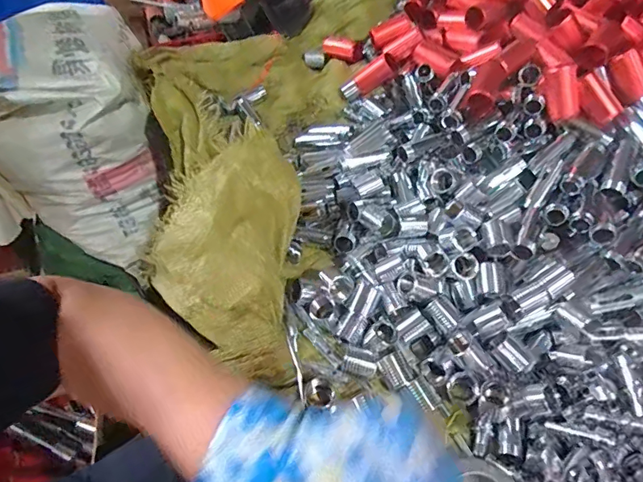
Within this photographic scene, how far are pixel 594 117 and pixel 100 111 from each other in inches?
24.56

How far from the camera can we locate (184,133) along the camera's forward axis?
22.56 inches

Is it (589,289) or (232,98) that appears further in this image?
(232,98)

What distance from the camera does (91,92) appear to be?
584 mm

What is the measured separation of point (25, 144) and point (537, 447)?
2.309 ft

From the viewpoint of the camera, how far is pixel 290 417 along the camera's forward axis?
21.8cm

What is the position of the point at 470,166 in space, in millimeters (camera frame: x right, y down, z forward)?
(183, -91, 555)

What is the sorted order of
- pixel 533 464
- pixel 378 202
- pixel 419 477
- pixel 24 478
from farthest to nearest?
1. pixel 24 478
2. pixel 378 202
3. pixel 533 464
4. pixel 419 477

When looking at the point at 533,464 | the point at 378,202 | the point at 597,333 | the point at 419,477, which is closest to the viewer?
the point at 419,477

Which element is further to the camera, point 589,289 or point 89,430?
point 89,430

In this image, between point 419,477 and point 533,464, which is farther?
point 533,464

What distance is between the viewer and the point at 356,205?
53.5 cm

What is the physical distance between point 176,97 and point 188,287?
0.867 feet

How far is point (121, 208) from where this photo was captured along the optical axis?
720 mm

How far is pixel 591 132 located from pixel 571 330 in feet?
0.807

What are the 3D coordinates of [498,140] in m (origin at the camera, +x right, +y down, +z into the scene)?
(0.217, -0.123, 0.551)

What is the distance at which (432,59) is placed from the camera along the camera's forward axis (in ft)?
2.071

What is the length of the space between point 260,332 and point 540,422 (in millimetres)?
279

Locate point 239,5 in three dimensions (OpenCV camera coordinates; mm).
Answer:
(-135, -387, 738)

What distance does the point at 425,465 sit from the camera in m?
0.181

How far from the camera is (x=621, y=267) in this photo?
47.8 centimetres

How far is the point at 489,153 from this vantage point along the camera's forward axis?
55.4 centimetres

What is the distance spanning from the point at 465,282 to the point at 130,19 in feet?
2.374
